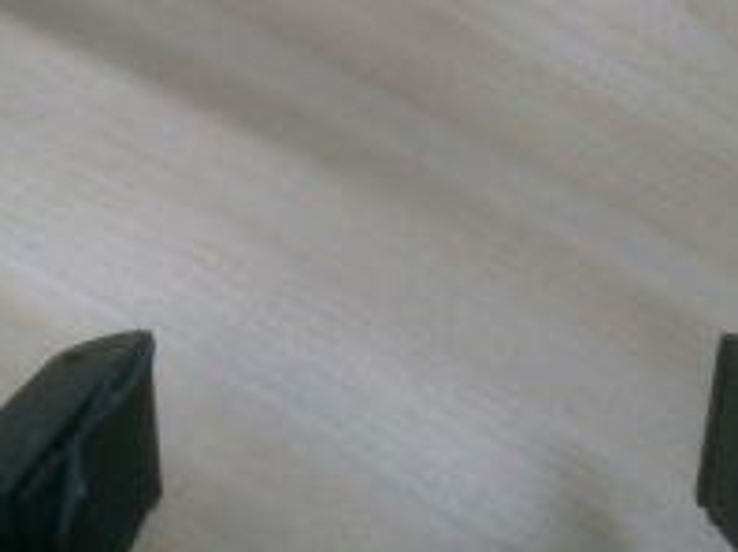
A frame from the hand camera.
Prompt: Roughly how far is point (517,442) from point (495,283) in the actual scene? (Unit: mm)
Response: approx 26 millimetres

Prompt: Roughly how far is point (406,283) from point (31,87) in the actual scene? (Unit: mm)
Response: approx 73 millimetres

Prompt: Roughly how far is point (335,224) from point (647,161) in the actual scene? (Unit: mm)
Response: approx 56 millimetres

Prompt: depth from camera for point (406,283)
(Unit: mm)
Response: 130 millimetres or so.

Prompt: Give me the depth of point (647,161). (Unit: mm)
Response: 143 millimetres, roughly.

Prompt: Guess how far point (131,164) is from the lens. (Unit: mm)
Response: I'd say 135 millimetres.

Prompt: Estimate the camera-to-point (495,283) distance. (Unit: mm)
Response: Somewhere near 132 millimetres.

